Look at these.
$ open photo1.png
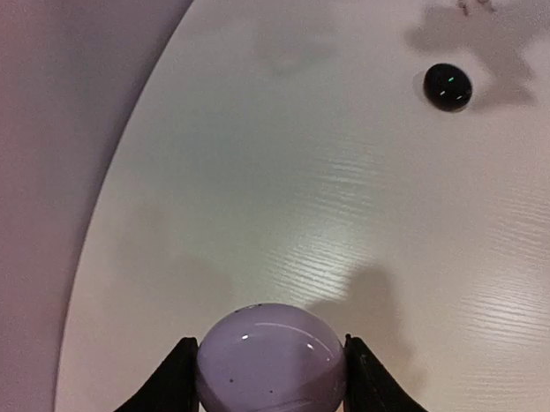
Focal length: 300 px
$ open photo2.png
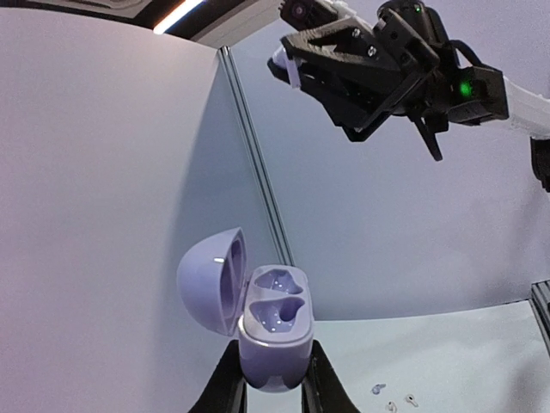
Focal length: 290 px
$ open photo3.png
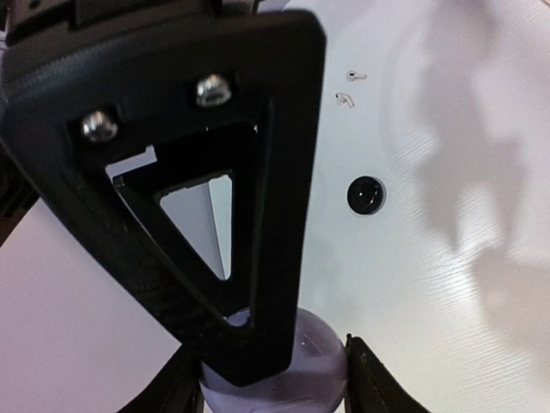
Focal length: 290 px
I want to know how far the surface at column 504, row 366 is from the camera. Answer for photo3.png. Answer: ~0.205 m
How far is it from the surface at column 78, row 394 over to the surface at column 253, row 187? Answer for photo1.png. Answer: ~0.310 m
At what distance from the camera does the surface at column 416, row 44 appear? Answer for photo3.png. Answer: ~0.330 m
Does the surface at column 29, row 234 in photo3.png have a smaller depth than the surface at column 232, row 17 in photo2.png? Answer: Yep
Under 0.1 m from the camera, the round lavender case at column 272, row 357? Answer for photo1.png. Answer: Yep
